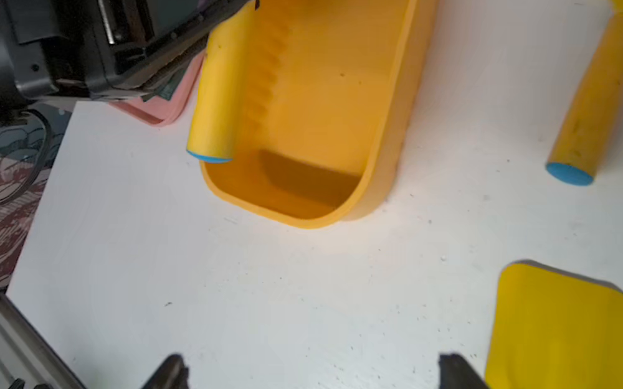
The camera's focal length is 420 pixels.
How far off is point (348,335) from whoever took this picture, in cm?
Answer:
32.0
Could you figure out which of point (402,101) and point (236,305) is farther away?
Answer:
point (236,305)
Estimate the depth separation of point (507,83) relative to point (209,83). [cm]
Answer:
4.5
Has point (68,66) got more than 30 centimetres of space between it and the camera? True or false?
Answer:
false
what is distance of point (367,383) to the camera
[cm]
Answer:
30.8
